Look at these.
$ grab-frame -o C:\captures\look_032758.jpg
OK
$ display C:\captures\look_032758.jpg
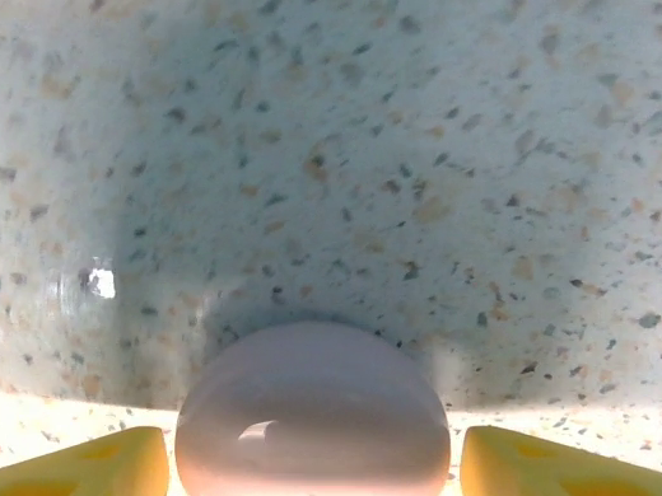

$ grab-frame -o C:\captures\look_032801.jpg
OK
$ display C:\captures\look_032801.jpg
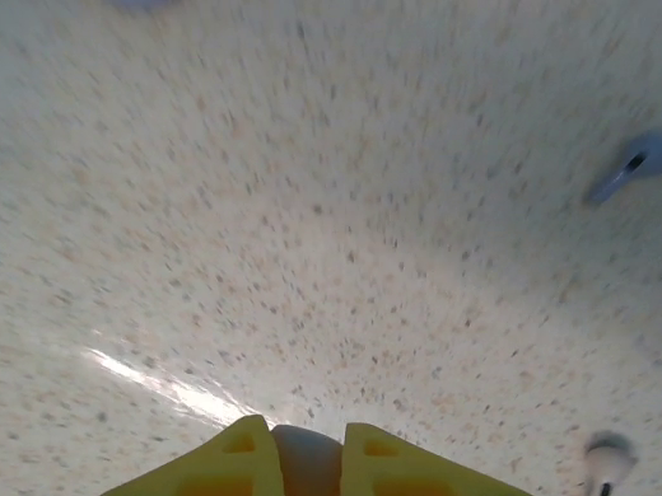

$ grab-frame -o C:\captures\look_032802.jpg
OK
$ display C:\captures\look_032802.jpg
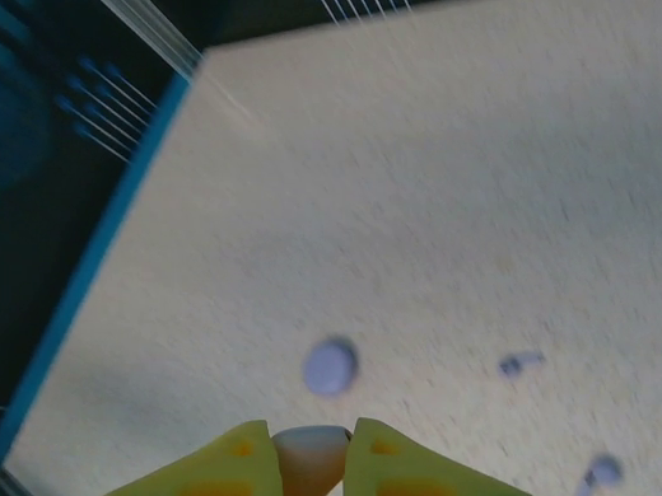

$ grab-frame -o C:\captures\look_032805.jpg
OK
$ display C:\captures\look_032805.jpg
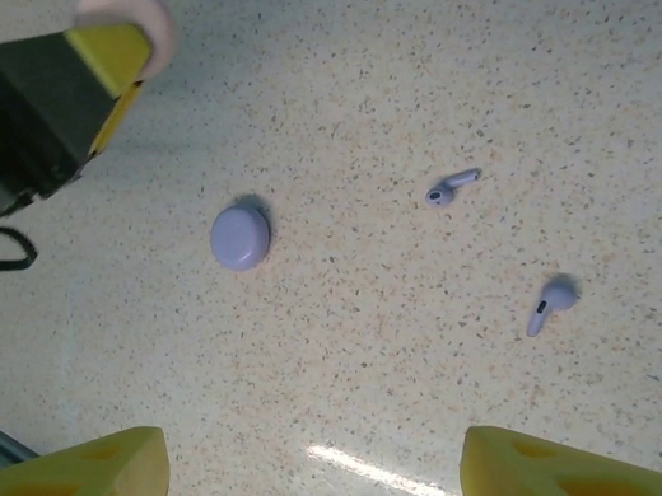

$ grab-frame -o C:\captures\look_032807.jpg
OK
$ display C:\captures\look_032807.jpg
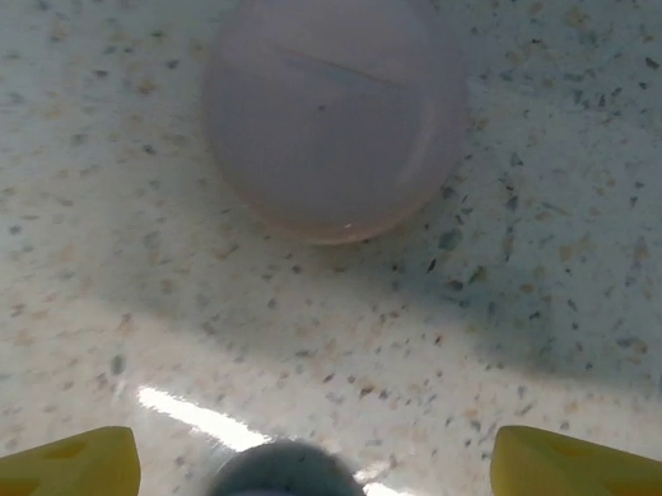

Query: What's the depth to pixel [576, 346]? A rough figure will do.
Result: 11 cm.
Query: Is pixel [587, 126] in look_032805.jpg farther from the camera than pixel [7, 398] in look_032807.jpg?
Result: Yes.
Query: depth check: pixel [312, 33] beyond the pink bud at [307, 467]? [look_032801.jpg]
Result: Yes.
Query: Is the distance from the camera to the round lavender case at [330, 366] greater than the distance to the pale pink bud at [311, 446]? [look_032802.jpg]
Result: Yes.
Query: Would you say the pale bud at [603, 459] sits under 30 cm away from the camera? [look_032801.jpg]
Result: Yes.
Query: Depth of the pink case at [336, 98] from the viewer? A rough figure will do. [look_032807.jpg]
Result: 9 cm.
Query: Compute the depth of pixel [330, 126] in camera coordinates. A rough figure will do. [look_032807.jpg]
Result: 9 cm.
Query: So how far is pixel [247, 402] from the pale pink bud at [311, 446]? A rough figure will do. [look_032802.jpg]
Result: 42 cm.
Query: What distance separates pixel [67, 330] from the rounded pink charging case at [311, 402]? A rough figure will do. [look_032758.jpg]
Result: 5 cm.
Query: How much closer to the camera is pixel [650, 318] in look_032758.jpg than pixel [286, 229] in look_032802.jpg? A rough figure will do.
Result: 47 cm.
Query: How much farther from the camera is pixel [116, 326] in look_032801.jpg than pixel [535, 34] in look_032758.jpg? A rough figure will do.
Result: 15 cm.
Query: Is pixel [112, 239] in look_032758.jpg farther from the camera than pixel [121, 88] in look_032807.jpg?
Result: No.
